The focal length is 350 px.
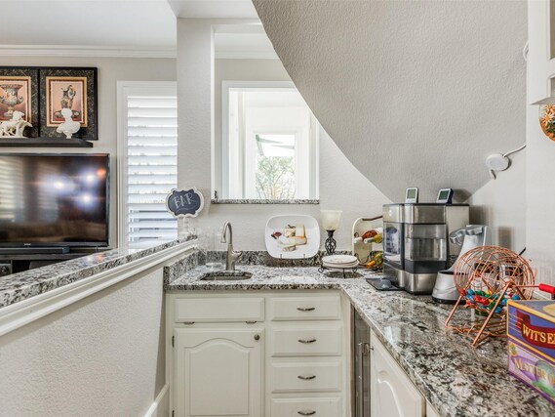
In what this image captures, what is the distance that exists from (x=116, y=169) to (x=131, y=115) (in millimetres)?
520

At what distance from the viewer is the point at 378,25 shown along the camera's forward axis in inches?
56.5

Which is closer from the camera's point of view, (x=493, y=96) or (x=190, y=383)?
(x=493, y=96)

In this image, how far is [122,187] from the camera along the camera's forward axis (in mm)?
3276

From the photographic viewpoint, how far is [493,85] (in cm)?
148

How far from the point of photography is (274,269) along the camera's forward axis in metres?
2.35

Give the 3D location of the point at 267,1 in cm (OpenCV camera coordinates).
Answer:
(-4, -87, 146)

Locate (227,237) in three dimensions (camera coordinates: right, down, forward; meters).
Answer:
(-0.35, 0.21, 2.49)

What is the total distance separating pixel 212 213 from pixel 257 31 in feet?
4.45

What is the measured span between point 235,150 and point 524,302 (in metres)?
2.87

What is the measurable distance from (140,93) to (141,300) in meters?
2.36

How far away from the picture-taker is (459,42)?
140 cm

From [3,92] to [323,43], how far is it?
10.9ft

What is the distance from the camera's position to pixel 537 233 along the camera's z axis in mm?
1129

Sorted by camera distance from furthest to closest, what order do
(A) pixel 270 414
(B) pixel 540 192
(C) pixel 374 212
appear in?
1. (C) pixel 374 212
2. (A) pixel 270 414
3. (B) pixel 540 192

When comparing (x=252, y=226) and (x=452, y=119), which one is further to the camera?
(x=252, y=226)

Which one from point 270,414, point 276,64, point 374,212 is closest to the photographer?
point 270,414

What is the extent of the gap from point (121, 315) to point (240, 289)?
0.65m

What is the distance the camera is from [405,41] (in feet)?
4.77

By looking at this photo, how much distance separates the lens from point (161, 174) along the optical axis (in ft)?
10.7

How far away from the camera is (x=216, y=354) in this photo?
188 cm

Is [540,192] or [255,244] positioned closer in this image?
[540,192]

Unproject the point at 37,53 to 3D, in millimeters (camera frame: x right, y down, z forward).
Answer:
(-2238, -1449, 3313)
